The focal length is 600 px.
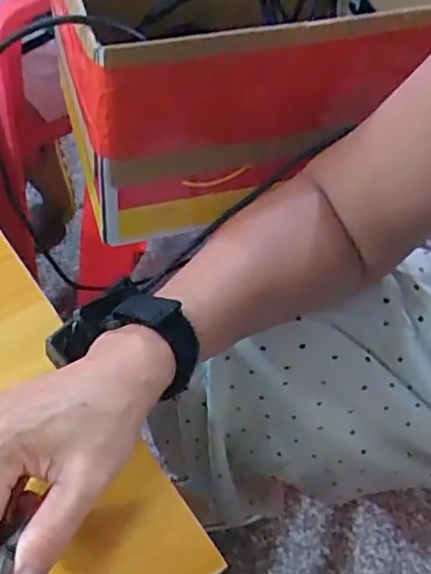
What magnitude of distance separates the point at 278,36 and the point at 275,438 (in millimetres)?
324

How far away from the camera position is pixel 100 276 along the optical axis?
65.0 centimetres

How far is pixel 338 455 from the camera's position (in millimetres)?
542

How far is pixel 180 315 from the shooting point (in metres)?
0.315

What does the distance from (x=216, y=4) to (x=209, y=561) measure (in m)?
0.466

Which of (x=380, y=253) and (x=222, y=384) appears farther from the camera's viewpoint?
(x=222, y=384)

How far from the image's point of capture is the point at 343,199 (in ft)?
1.271

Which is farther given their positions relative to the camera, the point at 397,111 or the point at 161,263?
the point at 161,263

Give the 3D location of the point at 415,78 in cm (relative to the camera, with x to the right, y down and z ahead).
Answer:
(11.3, -11.7, 36.8)

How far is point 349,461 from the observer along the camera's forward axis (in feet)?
1.797

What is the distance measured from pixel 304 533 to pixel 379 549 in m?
0.108

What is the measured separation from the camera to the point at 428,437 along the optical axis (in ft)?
1.688

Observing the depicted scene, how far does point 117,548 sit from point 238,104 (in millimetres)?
303

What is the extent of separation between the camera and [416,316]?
47.0 centimetres

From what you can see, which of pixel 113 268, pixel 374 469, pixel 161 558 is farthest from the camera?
pixel 113 268

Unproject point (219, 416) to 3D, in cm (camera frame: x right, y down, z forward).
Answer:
(0.3, 11.4, 51.2)

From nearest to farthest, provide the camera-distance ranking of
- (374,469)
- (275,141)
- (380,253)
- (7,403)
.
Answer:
1. (7,403)
2. (380,253)
3. (275,141)
4. (374,469)

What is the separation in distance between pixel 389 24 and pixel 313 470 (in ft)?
1.214

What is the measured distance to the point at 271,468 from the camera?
573mm

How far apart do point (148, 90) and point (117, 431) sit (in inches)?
8.76

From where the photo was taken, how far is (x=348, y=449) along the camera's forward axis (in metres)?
0.535

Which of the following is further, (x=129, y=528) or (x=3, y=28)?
(x=3, y=28)

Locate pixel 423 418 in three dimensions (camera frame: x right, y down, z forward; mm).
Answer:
(171, 110, 500)
